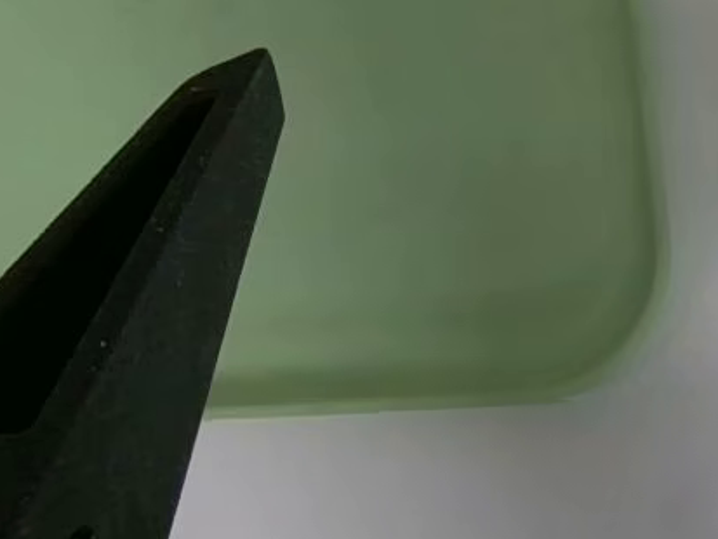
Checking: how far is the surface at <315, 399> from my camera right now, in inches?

roughly 10.8 in

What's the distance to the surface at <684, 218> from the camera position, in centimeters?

roughly 23.3 cm

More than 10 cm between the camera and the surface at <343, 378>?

yep

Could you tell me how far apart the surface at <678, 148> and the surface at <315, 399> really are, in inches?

roughly 4.1 in

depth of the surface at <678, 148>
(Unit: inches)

roughly 9.1 in

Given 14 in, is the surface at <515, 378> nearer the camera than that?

yep

